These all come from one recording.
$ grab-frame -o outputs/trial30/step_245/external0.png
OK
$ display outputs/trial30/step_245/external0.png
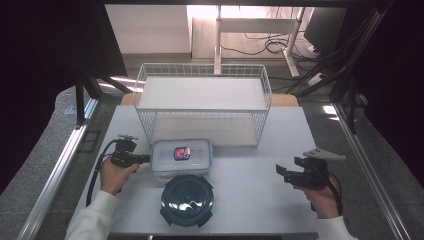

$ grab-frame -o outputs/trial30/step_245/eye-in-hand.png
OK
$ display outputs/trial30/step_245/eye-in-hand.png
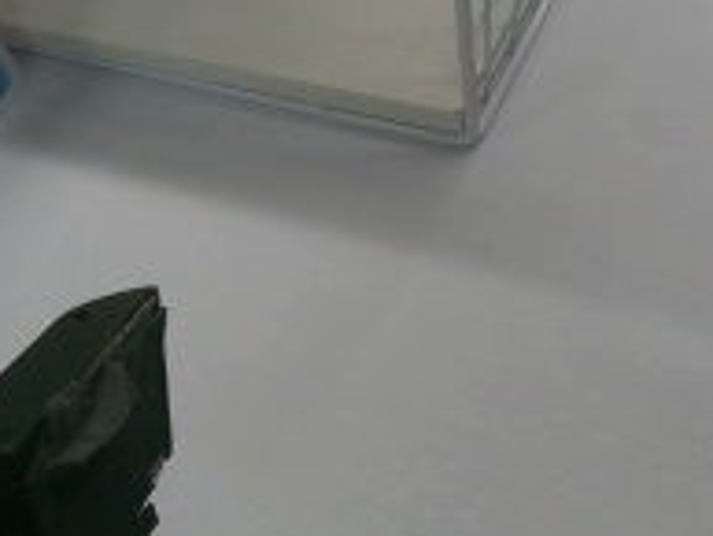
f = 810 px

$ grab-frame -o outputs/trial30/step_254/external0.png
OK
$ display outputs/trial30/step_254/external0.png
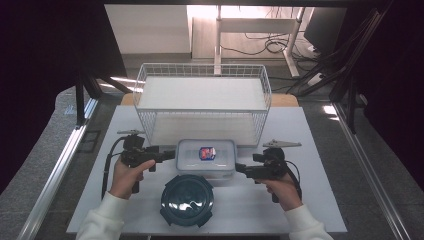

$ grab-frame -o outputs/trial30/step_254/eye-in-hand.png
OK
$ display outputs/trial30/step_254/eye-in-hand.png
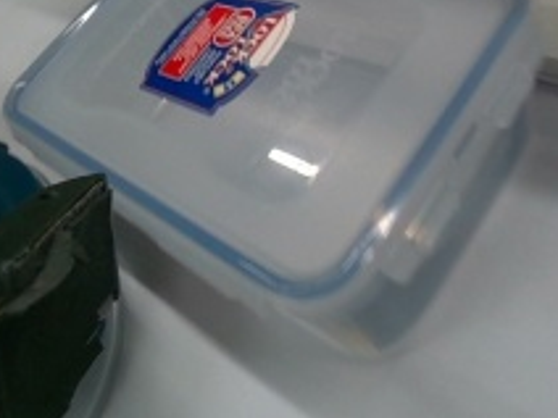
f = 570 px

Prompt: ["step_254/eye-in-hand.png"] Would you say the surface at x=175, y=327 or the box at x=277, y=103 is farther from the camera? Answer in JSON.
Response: {"value": "surface at x=175, y=327"}

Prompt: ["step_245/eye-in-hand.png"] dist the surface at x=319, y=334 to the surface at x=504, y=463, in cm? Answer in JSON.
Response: {"value_cm": 6.5}

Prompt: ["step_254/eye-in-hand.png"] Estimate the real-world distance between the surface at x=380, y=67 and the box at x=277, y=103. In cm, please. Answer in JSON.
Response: {"value_cm": 3.3}

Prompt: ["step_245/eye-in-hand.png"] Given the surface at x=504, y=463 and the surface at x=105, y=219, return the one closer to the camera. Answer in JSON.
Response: {"value": "surface at x=504, y=463"}

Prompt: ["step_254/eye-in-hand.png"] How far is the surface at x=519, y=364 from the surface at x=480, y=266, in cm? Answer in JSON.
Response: {"value_cm": 3.5}

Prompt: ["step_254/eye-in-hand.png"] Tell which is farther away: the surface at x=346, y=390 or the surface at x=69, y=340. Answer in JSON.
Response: {"value": "surface at x=346, y=390"}

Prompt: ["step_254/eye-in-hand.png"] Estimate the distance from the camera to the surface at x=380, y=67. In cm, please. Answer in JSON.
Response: {"value_cm": 16.4}

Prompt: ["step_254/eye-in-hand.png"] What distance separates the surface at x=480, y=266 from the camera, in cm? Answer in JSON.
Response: {"value_cm": 19.6}

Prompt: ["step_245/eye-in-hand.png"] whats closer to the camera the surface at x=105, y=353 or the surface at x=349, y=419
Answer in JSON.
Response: {"value": "surface at x=105, y=353"}

